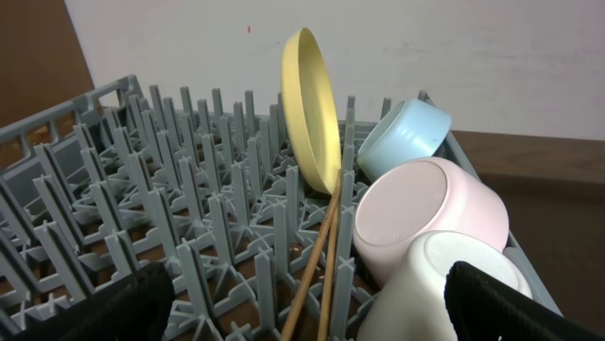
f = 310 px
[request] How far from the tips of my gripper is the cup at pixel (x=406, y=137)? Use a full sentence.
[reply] The distance separating the cup at pixel (x=406, y=137) from the fingertips is 24.5 centimetres.
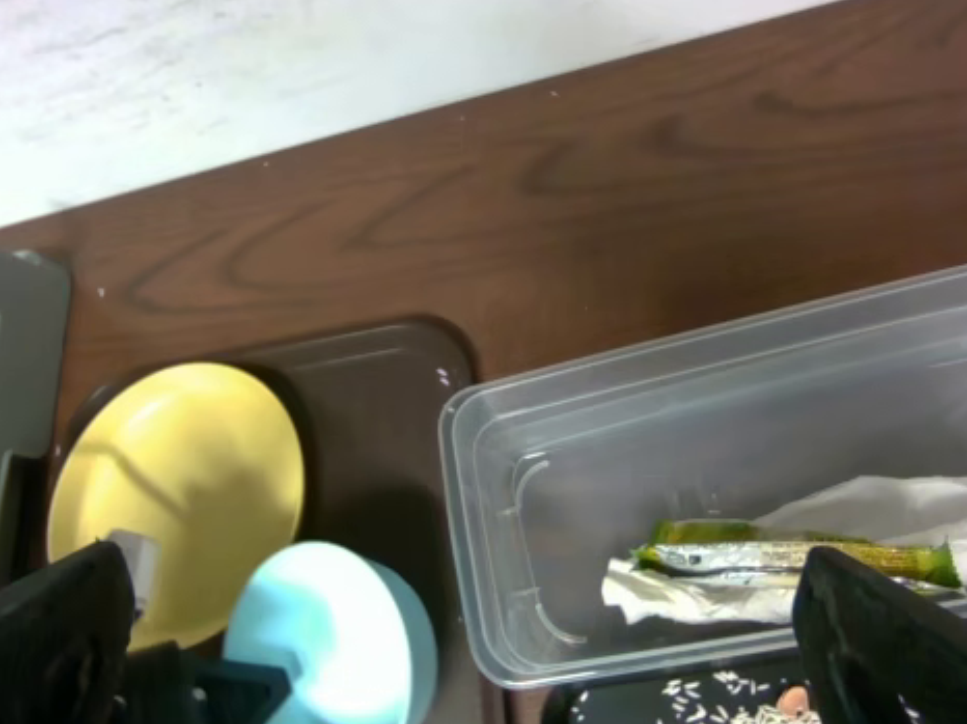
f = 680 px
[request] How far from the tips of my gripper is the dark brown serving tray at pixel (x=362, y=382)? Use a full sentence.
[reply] The distance separating the dark brown serving tray at pixel (x=362, y=382) from the fingertips is 36.2 centimetres.
